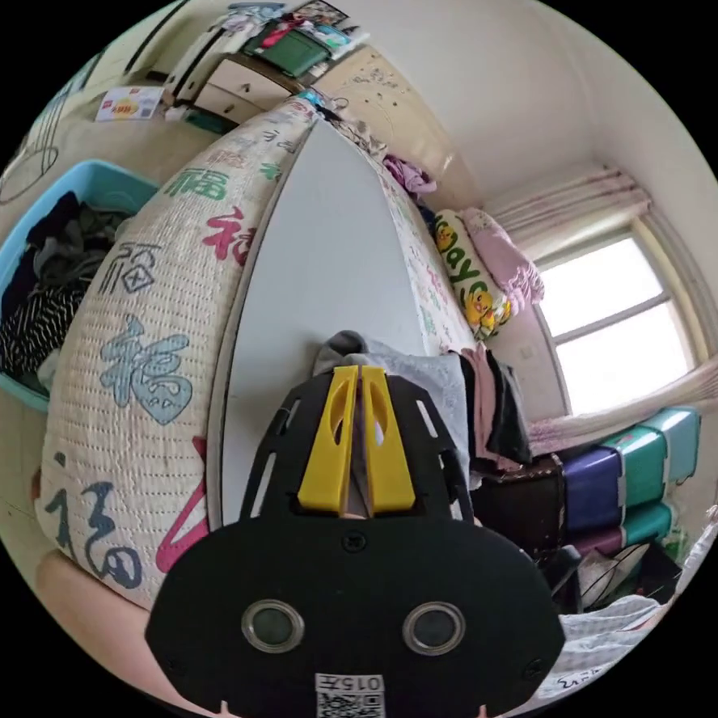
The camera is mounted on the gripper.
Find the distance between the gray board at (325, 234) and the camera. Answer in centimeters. 43.8cm
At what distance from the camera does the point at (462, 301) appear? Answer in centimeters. 159.7cm
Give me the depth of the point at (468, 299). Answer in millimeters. 1550mm
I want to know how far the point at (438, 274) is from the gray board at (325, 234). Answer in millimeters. 1090mm
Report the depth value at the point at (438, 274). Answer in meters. 1.328m
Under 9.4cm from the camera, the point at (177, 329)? no
